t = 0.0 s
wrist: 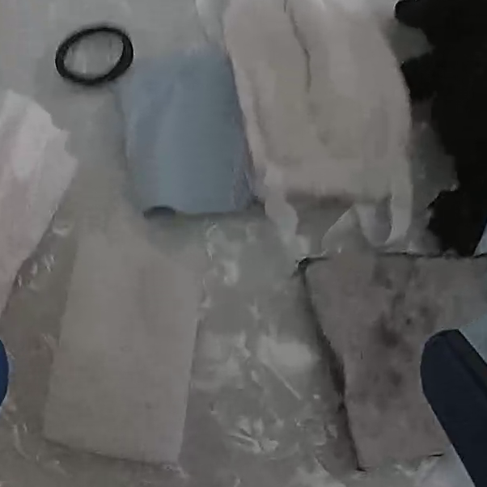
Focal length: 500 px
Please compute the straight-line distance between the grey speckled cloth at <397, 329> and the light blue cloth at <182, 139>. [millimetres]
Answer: 139 mm
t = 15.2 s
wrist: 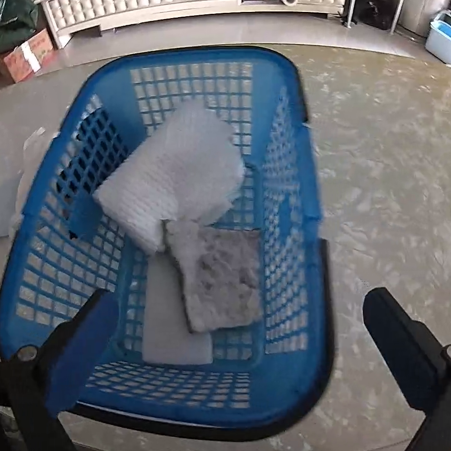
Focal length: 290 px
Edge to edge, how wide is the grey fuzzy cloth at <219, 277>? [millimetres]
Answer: 69 mm
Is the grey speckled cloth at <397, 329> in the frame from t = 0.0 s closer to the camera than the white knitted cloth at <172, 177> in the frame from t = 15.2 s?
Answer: Yes
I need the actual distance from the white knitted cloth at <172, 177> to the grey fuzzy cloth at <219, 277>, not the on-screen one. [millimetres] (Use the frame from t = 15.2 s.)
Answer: 96 mm
